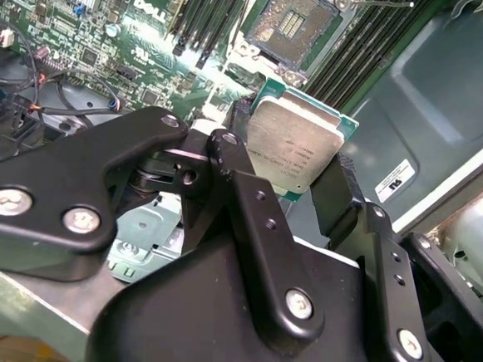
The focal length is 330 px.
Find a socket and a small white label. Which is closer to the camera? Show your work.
Socket: pixel (290, 22), depth: about 26.0 cm
Small white label: pixel (391, 180), depth: about 21.7 cm
Depths: 21.7 < 26.0
Closer: small white label
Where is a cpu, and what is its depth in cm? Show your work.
Pixel: (292, 144)
Edges: (248, 119), (327, 163)
Apparent span = sqrt((327 - 248)^2 + (163 - 119)^2) = 90 px
Physical span: about 4.2 cm
Distance from the camera = focal length * physical span / apparent span = 330 * 4.2 / 90 = 15.4 cm
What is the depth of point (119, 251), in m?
0.298
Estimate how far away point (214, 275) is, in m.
0.069
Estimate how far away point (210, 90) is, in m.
0.297
